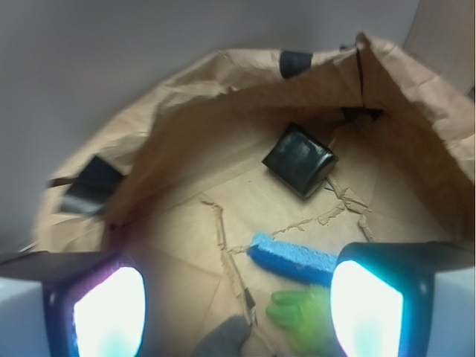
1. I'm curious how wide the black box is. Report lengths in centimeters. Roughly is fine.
~5 cm
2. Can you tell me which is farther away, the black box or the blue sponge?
the black box
